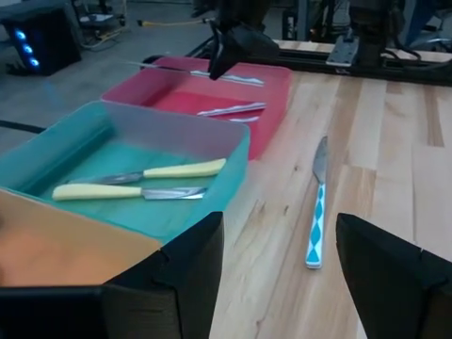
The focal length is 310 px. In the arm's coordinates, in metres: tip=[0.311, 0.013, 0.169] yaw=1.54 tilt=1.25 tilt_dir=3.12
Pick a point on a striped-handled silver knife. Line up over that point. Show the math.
Striped-handled silver knife: pixel (317, 203)
Spot straight below the gripper: below the picture
Gap right in the picture: about 0.061 m
Gap up in the picture: about 0.176 m
Picture right, in the arm's axes = (cos(yaw), sin(yaw)) = (cos(1.54), sin(1.54)) = (0.031, 1.000)
Picture up, in the arm's axes = (-sin(yaw), cos(yaw)) = (-1.000, 0.031)
Move = gap right * picture right + gap up * picture up = 0.061 * (0.031, 1.000) + 0.176 * (-1.000, 0.031) = (-0.174, 0.066) m
New position = tip + move = (0.311, 0.013) + (-0.174, 0.066) = (0.137, 0.079) m
Length of the move = sqrt((-0.174)^2 + 0.066^2) = 0.186 m
Lined up before moving (within 0.02 m)? 0.186 >= 0.02, so no
